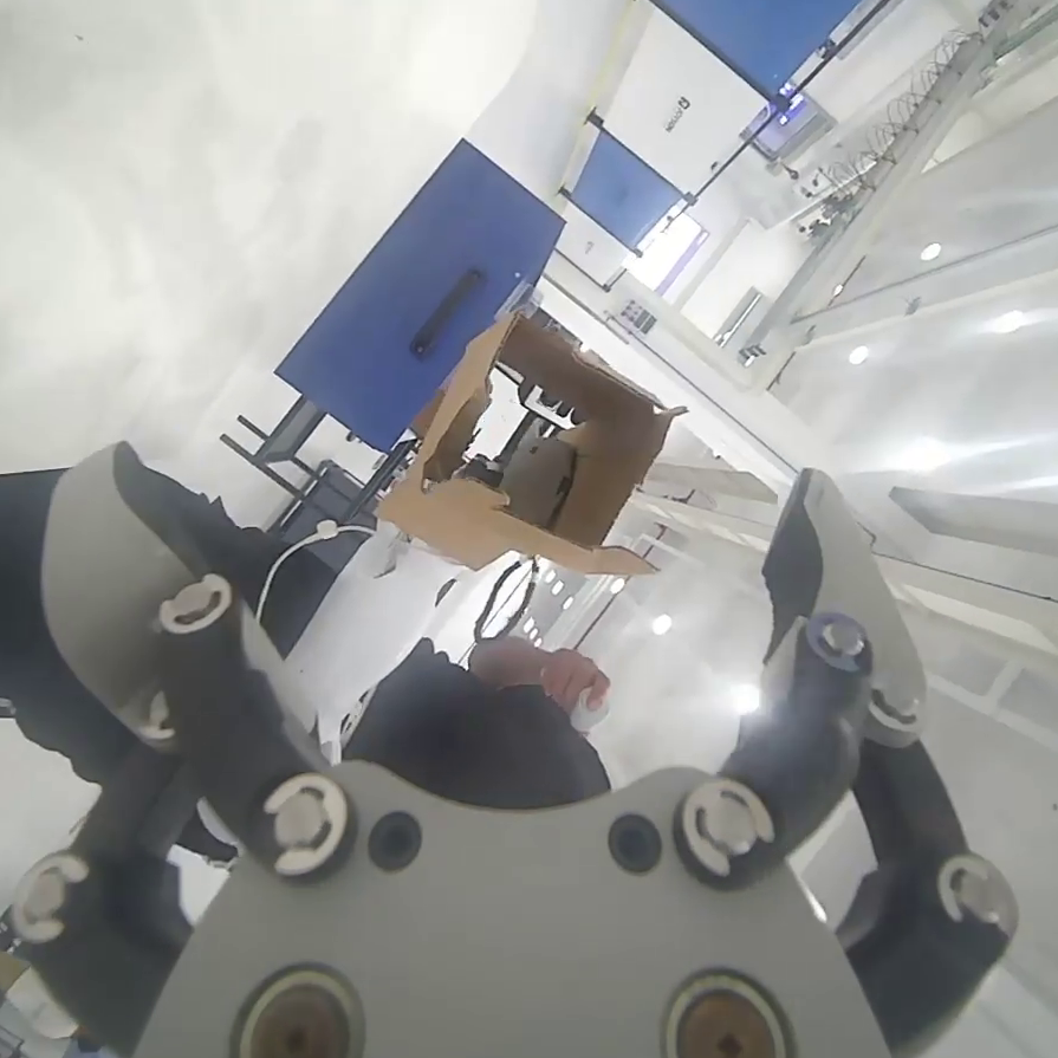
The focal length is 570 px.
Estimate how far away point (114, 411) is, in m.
0.409
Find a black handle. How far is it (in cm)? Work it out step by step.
Pixel: (471, 279)
Endpoints: (412, 354), (479, 270)
Apparent size = √((479 - 412)² + (354 - 270)²) = 107 px
True size ≈ 13.9 cm
Depth = focal length · true size / apparent size = 570 · 13.9 / 107 = 74.0 cm
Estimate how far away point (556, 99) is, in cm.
350.1
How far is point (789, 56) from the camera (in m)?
3.086
